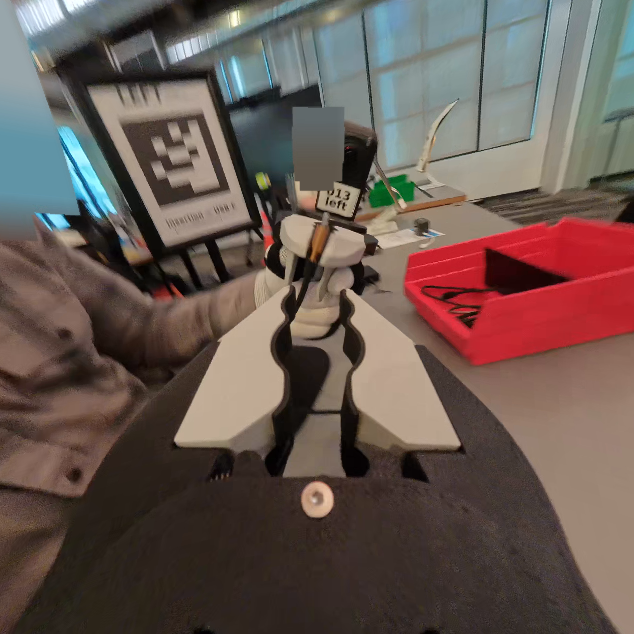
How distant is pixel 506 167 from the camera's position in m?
4.146

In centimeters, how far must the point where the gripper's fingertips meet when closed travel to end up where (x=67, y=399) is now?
27.7

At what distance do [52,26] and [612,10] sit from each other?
19.676 ft

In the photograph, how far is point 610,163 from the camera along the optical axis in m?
3.603

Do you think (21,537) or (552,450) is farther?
(552,450)

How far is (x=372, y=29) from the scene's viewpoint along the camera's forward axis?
12.177 feet

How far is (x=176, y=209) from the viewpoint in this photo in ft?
1.807

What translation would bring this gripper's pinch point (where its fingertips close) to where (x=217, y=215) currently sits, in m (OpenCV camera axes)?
(-0.223, -0.213, 0.444)

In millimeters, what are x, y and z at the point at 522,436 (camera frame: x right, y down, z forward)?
(200, 116, 259)

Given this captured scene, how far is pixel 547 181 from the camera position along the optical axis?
13.260 feet

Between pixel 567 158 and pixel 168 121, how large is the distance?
5.354 meters

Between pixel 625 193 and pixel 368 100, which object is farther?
pixel 368 100

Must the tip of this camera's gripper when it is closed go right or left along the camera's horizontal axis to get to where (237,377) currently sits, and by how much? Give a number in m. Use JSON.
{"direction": "left", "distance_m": 0.024}

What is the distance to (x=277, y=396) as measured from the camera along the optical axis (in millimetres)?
74

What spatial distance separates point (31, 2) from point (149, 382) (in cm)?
435.2

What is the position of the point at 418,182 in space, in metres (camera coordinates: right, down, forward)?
(0.928, -1.230, 2.438)

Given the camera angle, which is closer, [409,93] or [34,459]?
[34,459]

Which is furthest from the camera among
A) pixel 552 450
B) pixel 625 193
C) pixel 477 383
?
pixel 625 193

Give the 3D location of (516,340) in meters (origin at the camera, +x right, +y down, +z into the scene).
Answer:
(0.247, 0.030, 0.328)

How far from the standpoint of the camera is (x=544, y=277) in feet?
1.204

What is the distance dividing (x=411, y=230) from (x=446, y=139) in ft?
13.466

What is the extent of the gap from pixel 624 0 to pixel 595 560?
5689mm

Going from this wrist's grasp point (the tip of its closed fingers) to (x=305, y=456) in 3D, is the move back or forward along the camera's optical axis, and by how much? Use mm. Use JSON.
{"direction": "forward", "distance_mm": 133}

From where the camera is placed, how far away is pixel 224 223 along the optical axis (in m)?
0.607

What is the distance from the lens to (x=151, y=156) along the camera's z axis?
0.505 metres

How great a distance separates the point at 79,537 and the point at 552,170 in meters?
5.655

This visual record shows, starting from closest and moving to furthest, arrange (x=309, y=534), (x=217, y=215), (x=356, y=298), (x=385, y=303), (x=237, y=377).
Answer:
(x=309, y=534), (x=237, y=377), (x=356, y=298), (x=385, y=303), (x=217, y=215)
